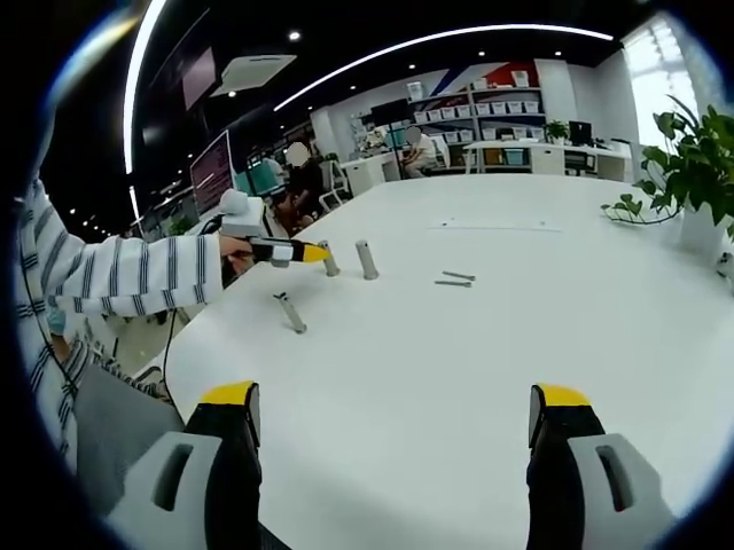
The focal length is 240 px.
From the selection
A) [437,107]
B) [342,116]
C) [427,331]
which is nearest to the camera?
[427,331]

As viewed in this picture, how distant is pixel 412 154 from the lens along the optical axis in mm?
3739

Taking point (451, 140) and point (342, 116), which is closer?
point (451, 140)

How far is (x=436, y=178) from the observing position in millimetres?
1007

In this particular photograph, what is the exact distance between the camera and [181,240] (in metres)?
0.26

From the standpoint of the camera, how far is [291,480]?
0.484ft

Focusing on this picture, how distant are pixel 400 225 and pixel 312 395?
1.476 feet

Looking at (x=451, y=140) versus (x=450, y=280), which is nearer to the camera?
(x=450, y=280)

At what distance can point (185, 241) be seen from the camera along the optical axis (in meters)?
0.27

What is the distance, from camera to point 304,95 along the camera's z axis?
4.41 meters

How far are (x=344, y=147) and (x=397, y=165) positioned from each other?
2683 millimetres

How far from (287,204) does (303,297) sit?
6.600ft

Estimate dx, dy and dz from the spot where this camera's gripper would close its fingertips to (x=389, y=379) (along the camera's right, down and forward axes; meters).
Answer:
(0.002, 0.037, 0.103)

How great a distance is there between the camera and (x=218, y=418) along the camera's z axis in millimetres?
91

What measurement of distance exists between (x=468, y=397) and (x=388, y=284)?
220mm

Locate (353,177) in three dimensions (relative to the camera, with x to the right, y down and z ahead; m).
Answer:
(-0.438, -1.562, 3.423)

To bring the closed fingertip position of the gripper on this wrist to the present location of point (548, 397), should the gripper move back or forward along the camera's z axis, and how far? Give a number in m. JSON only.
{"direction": "back", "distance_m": 0.021}

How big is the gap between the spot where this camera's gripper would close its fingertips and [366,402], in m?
0.10

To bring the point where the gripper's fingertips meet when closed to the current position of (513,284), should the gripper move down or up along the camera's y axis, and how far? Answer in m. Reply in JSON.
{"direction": "up", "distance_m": 0.056}

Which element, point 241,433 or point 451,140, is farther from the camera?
point 451,140

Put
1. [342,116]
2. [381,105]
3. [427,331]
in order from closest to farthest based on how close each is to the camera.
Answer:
[427,331]
[381,105]
[342,116]

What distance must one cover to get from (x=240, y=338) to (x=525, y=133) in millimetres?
5220

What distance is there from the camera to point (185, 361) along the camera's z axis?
32.1cm

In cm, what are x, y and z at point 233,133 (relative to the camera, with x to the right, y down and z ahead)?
(-118.8, -117.1, 140.0)

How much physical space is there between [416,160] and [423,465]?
4199mm

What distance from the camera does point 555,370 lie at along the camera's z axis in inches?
6.95

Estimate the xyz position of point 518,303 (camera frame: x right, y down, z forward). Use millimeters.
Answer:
(167, 28, 266)
